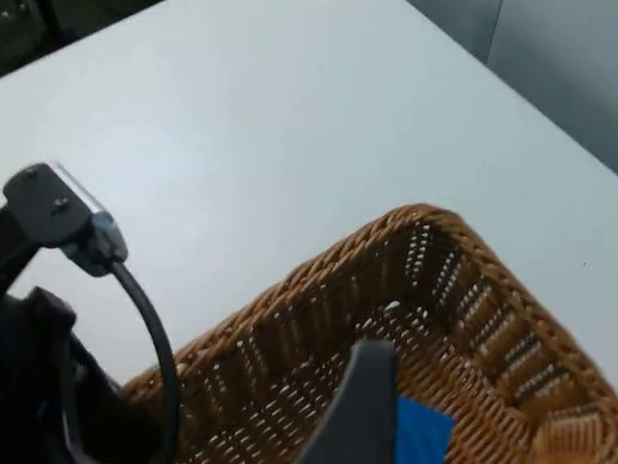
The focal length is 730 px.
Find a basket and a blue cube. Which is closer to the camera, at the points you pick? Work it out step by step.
Basket: pixel (484, 307), depth ≈ 49.9 cm
Blue cube: pixel (418, 428), depth ≈ 37.2 cm
Compare the depths: 37.2 < 49.9
Answer: blue cube
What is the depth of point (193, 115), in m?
0.680
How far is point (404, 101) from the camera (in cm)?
70.8
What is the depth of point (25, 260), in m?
0.315
